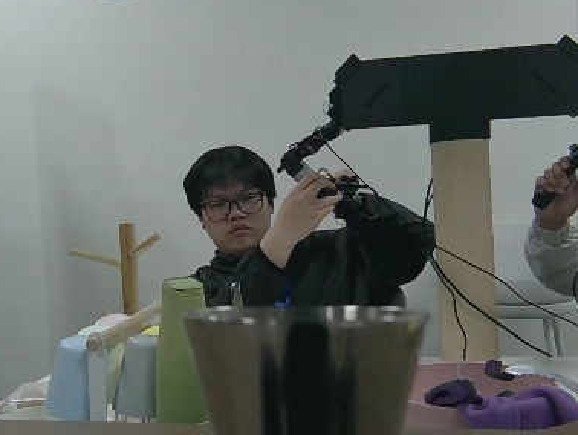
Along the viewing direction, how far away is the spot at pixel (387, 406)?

~0.12m

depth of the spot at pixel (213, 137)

~2.60m

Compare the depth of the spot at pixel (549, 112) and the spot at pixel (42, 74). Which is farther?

The spot at pixel (42, 74)

